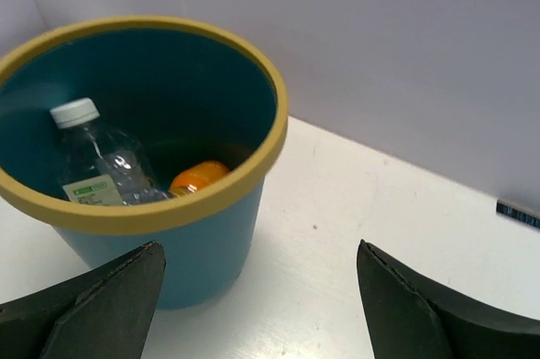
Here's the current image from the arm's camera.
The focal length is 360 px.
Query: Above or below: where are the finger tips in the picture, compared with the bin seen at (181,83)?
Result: below
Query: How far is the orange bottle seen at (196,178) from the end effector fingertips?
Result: 31.9 centimetres
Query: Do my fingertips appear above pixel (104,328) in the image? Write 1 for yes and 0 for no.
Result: 1
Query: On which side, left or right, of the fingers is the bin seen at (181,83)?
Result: left
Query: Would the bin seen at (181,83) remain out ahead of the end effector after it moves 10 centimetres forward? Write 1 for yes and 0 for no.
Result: 1
